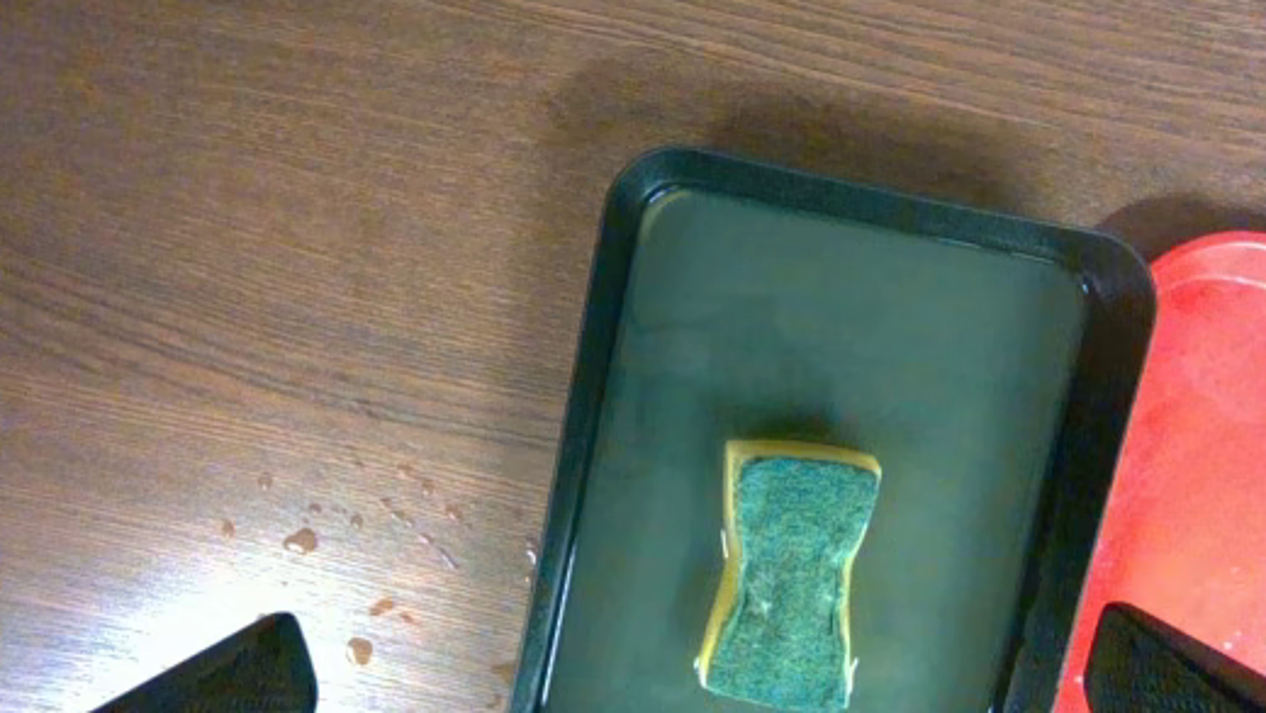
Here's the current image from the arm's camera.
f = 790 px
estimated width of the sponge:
1.8 inches
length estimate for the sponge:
3.8 inches
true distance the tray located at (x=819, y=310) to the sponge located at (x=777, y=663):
5.2 inches
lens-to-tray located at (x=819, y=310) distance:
12.0 inches
